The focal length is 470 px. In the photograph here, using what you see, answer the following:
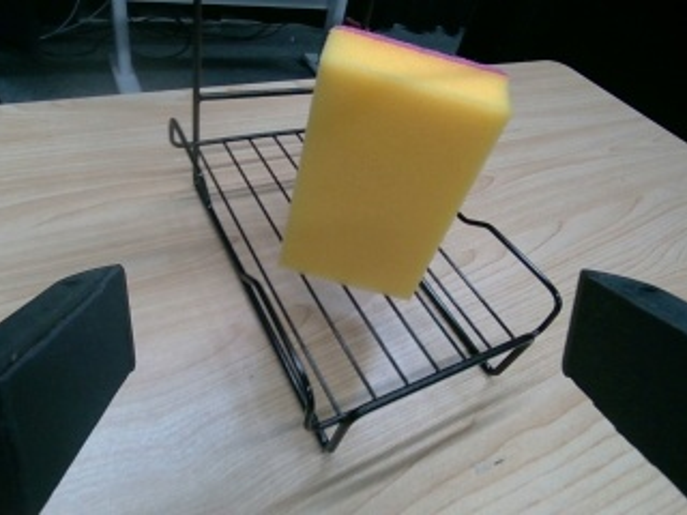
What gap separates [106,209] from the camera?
273 mm

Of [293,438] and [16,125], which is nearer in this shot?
[293,438]

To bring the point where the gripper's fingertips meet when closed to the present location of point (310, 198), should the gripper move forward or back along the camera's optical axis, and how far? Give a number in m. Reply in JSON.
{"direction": "forward", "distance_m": 0.080}

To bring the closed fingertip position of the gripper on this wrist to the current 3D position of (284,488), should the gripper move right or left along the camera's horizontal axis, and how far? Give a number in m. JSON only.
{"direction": "left", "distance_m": 0.025}

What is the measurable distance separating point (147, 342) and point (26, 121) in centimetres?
20.5

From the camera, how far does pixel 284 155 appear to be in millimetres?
353

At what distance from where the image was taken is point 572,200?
0.408m

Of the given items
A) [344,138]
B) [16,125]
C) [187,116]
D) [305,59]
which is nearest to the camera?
[344,138]

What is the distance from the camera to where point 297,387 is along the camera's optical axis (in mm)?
227

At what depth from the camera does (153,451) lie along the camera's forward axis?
0.632 ft

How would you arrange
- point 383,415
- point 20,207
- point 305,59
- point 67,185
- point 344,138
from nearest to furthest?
point 344,138, point 383,415, point 20,207, point 67,185, point 305,59

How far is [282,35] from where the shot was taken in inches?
78.94

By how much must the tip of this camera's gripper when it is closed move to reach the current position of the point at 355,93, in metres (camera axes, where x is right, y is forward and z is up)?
(0.004, 0.047, 0.063)

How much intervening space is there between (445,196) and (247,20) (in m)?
2.127

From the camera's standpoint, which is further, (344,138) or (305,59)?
(305,59)

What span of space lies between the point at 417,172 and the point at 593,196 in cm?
30.6

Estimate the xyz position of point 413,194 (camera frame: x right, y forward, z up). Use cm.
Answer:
(2.7, 18.8, 2.5)

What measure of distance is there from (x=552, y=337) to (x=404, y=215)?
160 mm

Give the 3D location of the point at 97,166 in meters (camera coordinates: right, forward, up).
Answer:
(-0.164, 0.295, 0.061)

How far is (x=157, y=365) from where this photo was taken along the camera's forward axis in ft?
0.715

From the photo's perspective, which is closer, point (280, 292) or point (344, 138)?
point (344, 138)

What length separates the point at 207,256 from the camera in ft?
0.885

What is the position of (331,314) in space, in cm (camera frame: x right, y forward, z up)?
(-0.7, 26.6, -3.2)

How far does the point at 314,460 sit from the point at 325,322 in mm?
75

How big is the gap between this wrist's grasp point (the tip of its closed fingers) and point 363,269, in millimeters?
109

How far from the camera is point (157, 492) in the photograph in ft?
0.601

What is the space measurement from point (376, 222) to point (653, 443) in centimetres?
13.4
